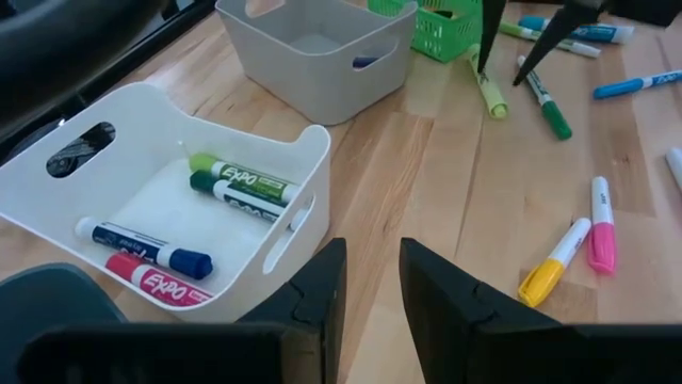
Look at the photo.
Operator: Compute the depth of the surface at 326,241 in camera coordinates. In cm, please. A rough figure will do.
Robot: 26 cm
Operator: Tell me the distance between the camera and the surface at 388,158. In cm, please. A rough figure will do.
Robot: 31 cm
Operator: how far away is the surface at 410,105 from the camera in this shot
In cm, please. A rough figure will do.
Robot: 36 cm
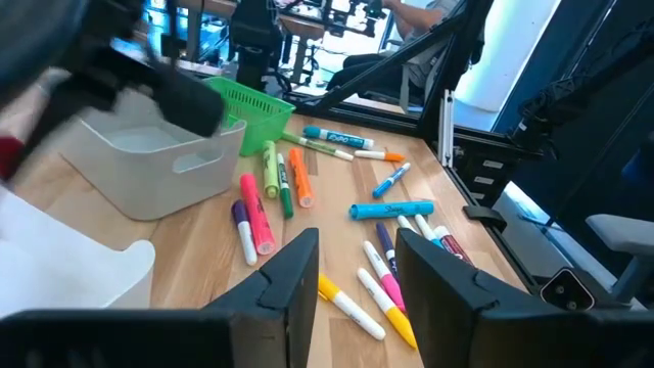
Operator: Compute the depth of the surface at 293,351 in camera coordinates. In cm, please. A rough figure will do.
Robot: 7 cm
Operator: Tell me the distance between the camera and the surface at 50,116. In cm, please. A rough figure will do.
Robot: 17 cm
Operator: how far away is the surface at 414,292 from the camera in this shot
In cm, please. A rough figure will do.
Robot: 9 cm
